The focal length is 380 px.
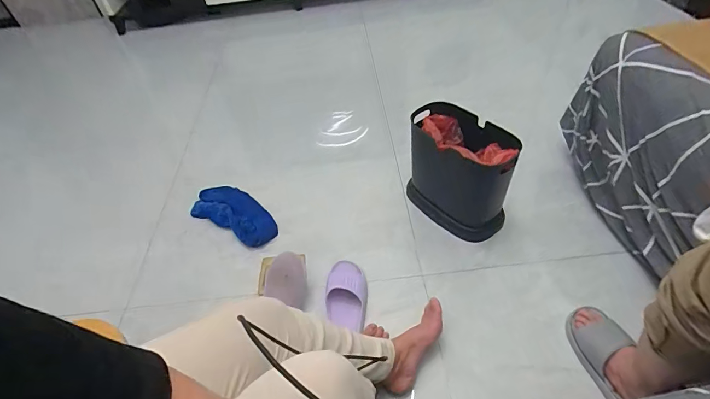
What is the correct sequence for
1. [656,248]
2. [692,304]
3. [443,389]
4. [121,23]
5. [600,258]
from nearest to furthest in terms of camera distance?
1. [692,304]
2. [443,389]
3. [656,248]
4. [600,258]
5. [121,23]

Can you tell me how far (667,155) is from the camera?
0.847 meters

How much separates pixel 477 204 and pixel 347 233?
407mm

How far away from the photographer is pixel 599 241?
3.492 ft

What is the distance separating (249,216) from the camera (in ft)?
3.878

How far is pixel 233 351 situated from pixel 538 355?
0.679 m

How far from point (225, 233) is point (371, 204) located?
474 millimetres

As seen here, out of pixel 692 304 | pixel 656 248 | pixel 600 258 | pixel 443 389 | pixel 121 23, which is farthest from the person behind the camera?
pixel 121 23

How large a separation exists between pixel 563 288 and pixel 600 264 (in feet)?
0.462

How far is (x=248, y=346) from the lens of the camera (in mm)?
503

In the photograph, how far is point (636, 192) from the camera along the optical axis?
0.947 meters

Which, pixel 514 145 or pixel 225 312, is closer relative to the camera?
pixel 225 312

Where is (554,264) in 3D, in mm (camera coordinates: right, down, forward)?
(534, 173, 1019)

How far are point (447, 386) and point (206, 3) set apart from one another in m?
2.415

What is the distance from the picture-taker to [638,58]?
952mm

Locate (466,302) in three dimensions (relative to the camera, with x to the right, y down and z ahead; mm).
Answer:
(281, 260, 962)

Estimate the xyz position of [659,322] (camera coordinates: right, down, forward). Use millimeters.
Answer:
(468, 189, 586)

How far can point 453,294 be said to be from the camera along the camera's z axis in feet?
3.217

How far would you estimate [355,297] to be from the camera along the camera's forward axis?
95.7 centimetres

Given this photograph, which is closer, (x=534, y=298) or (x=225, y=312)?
(x=225, y=312)

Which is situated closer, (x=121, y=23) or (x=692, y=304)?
(x=692, y=304)

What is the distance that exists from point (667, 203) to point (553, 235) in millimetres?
290

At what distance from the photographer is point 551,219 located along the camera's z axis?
1.161m
